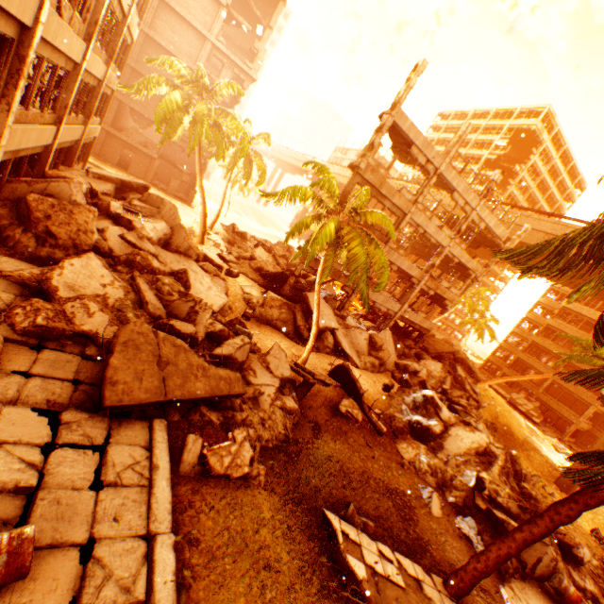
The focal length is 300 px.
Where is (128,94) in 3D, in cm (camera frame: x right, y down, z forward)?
(-1675, -2003, 2920)

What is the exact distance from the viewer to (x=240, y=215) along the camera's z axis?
7444cm

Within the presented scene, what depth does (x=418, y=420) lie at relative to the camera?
1455 cm

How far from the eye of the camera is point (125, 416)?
6633mm

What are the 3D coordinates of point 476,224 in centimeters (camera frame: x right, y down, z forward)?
(1310, -586, 2272)

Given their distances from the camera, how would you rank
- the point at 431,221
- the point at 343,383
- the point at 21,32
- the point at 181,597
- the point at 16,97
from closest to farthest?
the point at 181,597, the point at 21,32, the point at 16,97, the point at 343,383, the point at 431,221

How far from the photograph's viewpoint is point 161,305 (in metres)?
9.77

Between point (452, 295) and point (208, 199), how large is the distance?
57757 millimetres

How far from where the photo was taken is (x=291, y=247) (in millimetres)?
36844

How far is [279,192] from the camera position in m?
12.2

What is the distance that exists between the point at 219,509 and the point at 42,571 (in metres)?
2.85

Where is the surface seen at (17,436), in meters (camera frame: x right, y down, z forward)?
(-4.78, 2.26, 5.07)

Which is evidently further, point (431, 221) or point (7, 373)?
point (431, 221)

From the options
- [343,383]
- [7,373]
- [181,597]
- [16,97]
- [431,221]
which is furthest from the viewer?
[431,221]

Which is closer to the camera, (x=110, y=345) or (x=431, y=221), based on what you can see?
(x=110, y=345)

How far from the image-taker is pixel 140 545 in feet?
15.3

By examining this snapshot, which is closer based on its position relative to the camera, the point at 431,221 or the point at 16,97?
the point at 16,97

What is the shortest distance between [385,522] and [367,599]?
3226mm

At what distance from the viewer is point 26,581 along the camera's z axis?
3.77 m

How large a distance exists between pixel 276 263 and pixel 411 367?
13.1m

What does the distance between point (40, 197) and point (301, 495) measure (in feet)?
38.2

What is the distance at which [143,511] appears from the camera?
5.13 metres

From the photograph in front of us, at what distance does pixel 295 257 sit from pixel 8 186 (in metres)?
9.40
